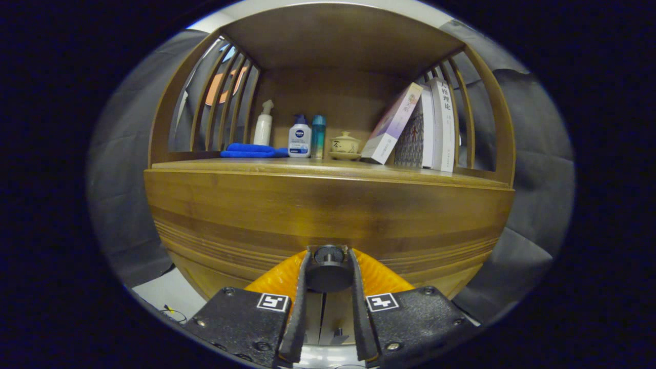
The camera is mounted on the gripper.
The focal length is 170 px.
<question>the camera and the white pump bottle near (300, 138) less than 30 cm apart? Reply YES or NO.</question>
<answer>NO</answer>
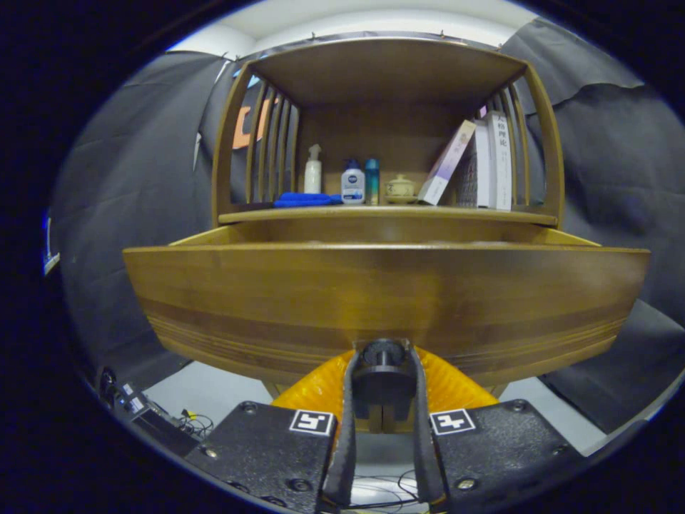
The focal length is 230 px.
<question>the camera and the countertop near (382, 211) less than 20 cm apart? Reply YES or NO.</question>
<answer>NO</answer>
